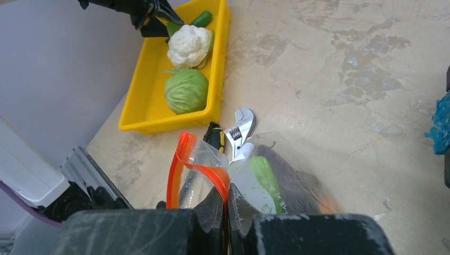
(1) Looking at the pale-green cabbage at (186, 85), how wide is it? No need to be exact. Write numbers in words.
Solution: nine centimetres
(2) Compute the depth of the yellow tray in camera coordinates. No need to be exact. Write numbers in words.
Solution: sixty centimetres
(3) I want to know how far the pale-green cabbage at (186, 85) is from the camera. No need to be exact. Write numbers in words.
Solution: forty-six centimetres
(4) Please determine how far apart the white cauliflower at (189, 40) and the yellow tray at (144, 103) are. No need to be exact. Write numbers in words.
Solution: twenty centimetres
